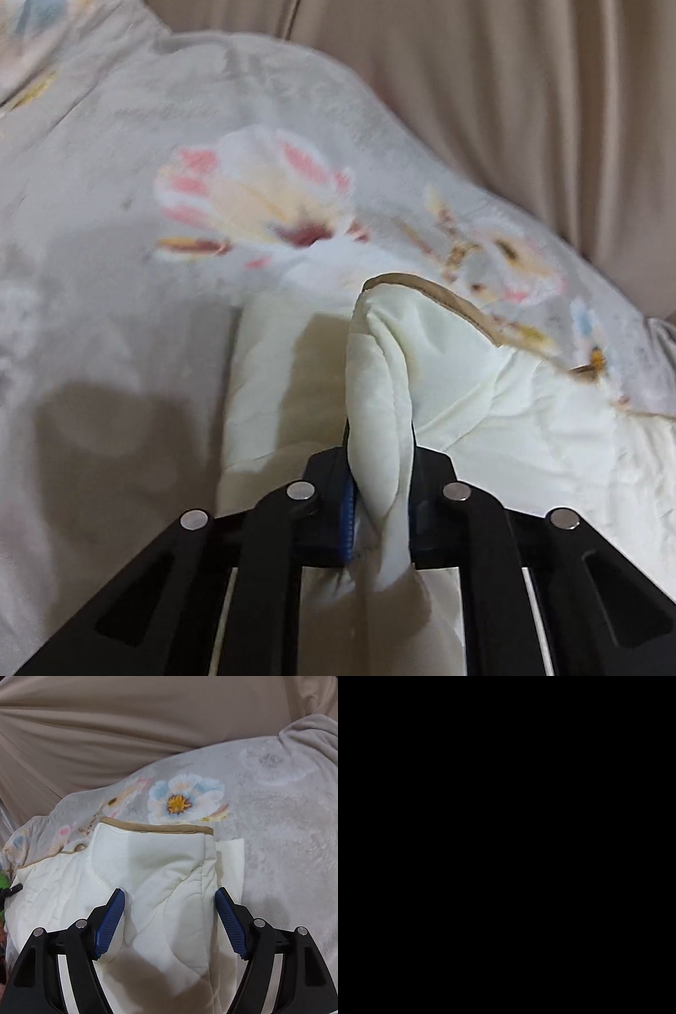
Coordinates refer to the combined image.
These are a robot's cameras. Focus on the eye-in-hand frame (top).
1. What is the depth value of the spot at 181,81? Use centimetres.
Looks like 28 cm.
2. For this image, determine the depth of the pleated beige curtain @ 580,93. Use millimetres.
Looks like 295 mm.
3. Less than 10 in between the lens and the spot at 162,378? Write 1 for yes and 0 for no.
1
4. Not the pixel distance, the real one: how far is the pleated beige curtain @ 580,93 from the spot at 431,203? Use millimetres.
The distance is about 274 mm.
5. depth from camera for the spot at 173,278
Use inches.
Roughly 8 in.
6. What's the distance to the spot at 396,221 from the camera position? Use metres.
It's 0.34 m away.
